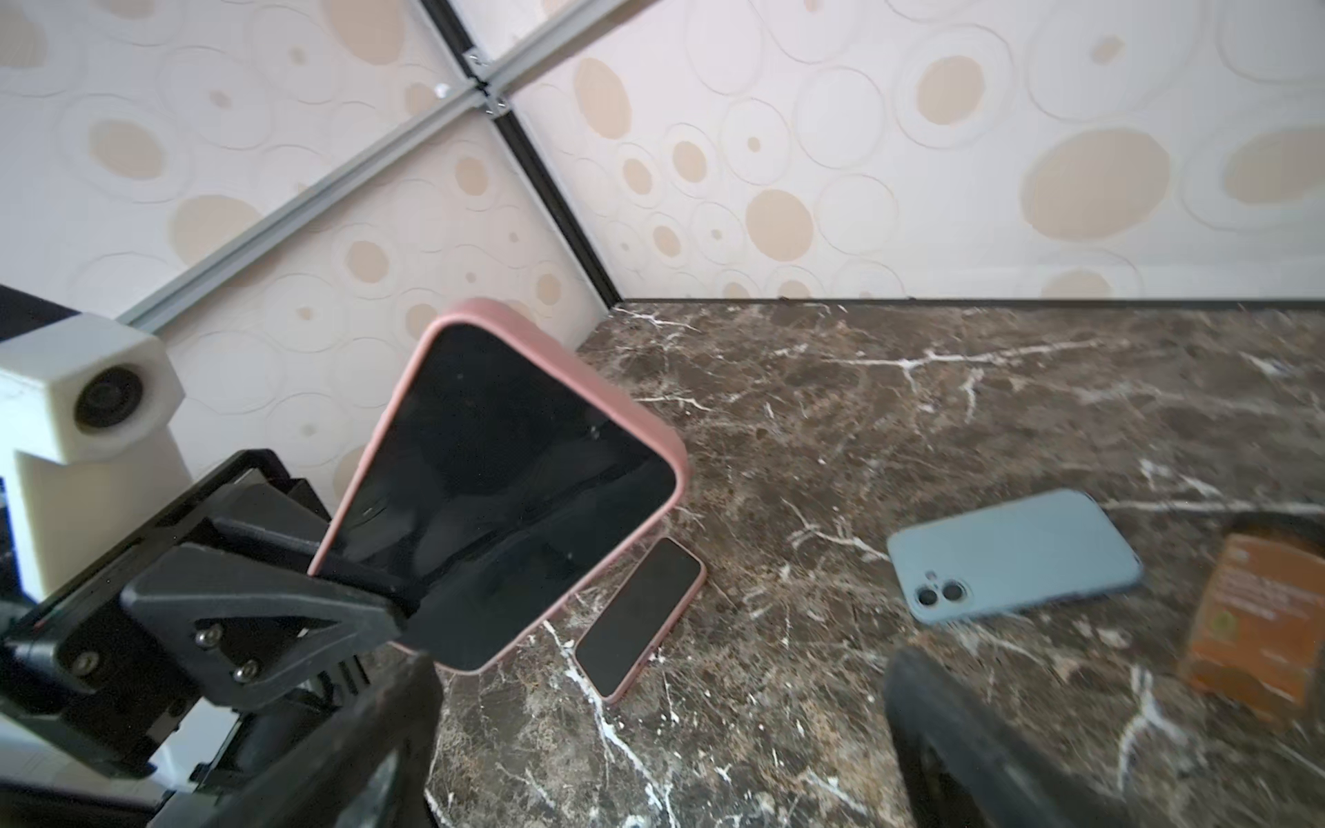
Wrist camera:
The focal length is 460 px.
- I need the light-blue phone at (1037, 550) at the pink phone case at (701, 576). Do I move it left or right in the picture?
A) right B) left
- B)
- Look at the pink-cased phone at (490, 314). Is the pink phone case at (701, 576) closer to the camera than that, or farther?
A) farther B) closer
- A)
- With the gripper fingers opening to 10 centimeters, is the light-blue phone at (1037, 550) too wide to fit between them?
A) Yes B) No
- B)
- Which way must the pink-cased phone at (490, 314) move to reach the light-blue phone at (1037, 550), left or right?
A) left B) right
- B)
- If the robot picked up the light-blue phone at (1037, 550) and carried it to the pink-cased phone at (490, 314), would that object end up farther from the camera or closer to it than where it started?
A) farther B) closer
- B)
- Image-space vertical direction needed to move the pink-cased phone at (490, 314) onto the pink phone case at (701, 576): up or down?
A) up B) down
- B)
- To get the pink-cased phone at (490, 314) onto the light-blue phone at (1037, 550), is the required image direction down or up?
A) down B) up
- A)
